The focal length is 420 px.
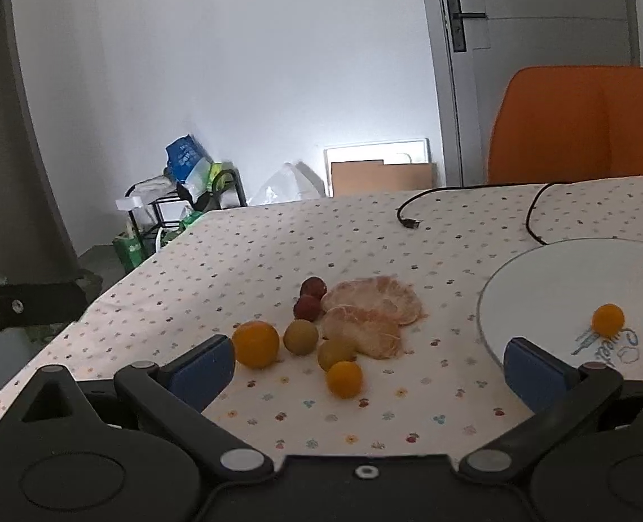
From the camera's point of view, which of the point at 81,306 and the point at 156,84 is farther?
the point at 156,84

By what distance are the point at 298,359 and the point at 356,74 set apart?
159.2 cm

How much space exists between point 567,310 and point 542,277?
1.36 inches

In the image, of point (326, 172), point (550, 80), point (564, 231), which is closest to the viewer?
point (564, 231)

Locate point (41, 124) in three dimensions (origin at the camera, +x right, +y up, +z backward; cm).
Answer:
(-196.4, 88.8, -232.0)

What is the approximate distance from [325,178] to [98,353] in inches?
63.50

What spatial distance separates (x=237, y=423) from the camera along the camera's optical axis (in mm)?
275

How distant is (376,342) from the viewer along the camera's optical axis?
12.07 inches

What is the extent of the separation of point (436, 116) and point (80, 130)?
2132 millimetres

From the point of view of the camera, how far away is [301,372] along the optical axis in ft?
1.02

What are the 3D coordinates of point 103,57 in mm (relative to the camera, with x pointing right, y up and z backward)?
(-1288, 1129, -1977)

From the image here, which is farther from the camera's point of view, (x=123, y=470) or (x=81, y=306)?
(x=81, y=306)

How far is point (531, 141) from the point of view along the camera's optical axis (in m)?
0.63

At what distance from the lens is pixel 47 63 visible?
6.881ft

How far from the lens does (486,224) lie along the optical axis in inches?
17.88

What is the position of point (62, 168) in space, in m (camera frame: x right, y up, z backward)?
(-1.763, 0.584, -2.401)

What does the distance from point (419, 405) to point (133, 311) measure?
33.7cm

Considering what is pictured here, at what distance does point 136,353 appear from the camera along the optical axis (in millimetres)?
371

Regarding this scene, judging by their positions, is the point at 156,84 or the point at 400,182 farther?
the point at 156,84

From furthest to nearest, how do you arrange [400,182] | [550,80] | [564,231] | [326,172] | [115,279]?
[115,279], [326,172], [400,182], [550,80], [564,231]

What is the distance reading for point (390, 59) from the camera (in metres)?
1.58

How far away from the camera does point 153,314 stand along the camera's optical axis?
431 millimetres

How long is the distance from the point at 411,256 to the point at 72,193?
2752mm
